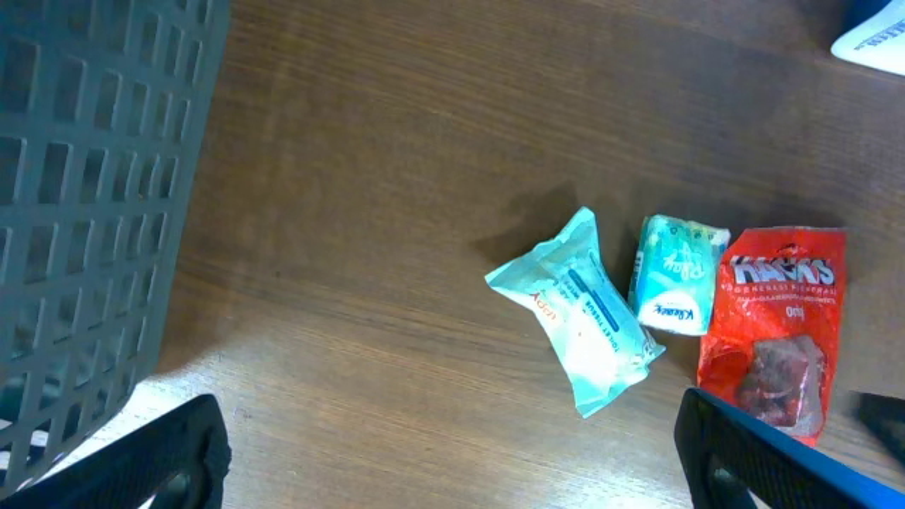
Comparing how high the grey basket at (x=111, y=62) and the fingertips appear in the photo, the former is higher.
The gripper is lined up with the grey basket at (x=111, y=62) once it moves 0.16 meters to the left and 0.06 meters up.
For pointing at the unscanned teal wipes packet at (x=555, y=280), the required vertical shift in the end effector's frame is down.
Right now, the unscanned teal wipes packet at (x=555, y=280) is 0.22 meters from the gripper tips.
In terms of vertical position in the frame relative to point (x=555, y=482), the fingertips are further up.
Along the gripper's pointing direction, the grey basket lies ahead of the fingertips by 0.16 meters.
